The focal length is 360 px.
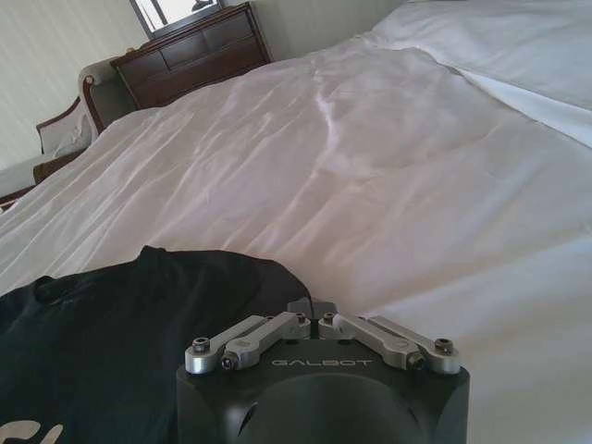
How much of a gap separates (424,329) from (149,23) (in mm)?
3399

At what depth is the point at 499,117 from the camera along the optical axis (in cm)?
43.1

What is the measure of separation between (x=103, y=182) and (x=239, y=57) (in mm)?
2217

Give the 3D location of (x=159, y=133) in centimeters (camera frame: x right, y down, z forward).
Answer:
(-36.7, -25.4, 100.0)

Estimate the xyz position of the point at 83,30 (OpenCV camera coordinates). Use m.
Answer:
(-1.704, -1.595, 2.933)

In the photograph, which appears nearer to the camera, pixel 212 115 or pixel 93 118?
pixel 212 115

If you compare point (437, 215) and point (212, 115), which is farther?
point (212, 115)

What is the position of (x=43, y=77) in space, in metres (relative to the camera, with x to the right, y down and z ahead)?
(-2.143, -1.282, 3.095)

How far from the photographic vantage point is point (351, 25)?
2.990 meters

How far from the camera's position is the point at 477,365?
0.681 ft

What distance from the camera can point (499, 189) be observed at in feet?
1.013

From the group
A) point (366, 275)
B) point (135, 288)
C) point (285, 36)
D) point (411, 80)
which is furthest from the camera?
point (285, 36)

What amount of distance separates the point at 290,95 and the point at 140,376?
752 millimetres

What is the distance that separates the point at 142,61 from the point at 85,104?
519mm

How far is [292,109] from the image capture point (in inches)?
30.13

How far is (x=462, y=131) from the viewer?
42.4 cm

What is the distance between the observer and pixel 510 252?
0.845ft

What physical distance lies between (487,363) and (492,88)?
1.326 ft

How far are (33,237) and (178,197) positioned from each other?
0.322 metres

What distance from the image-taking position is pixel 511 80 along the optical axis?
44.1 cm

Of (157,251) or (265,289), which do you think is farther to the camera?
(157,251)

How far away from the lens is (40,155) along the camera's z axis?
3.260 meters

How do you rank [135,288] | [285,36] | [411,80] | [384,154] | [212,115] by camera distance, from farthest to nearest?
[285,36] → [212,115] → [411,80] → [384,154] → [135,288]
